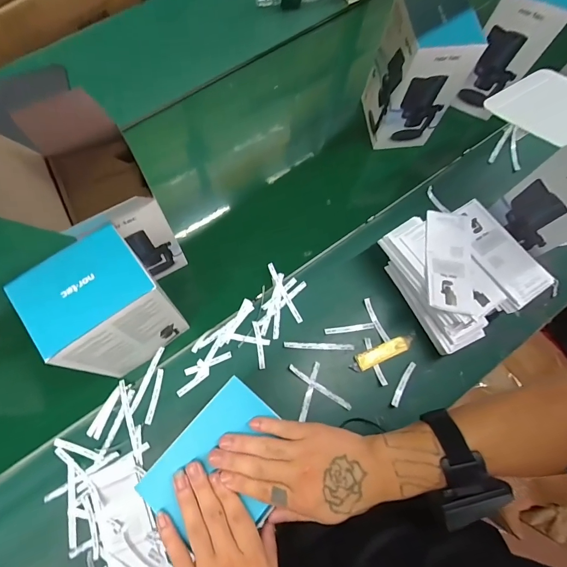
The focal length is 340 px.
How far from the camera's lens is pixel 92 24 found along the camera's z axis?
94.1 cm

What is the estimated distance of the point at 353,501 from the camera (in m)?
0.331

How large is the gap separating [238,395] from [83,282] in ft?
0.763

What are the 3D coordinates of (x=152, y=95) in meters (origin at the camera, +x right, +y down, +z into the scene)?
(-0.450, -0.640, 1.141)

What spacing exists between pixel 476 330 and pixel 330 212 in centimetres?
52.3

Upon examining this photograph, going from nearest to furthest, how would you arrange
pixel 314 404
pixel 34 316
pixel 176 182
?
1. pixel 34 316
2. pixel 314 404
3. pixel 176 182

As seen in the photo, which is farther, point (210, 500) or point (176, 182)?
point (176, 182)

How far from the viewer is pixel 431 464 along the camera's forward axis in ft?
1.069

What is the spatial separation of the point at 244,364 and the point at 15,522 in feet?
1.412

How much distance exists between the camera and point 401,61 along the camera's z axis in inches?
24.60

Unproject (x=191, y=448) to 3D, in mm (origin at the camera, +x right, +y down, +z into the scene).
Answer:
(-96, 172, 350)

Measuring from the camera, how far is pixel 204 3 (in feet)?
3.289

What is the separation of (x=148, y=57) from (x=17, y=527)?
48.64 inches

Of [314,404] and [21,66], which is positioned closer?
[314,404]

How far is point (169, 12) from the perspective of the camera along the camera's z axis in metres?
1.006

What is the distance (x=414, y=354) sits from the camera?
634 millimetres

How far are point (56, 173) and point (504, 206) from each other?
2.376 ft

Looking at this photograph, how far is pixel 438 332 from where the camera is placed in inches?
24.26

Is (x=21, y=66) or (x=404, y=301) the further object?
(x=21, y=66)

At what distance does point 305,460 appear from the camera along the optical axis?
0.334 m

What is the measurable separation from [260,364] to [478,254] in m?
0.419

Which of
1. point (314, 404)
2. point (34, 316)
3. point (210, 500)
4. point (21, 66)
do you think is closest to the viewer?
point (210, 500)

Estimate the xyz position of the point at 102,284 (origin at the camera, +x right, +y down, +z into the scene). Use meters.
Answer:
(-0.226, 0.002, 0.412)
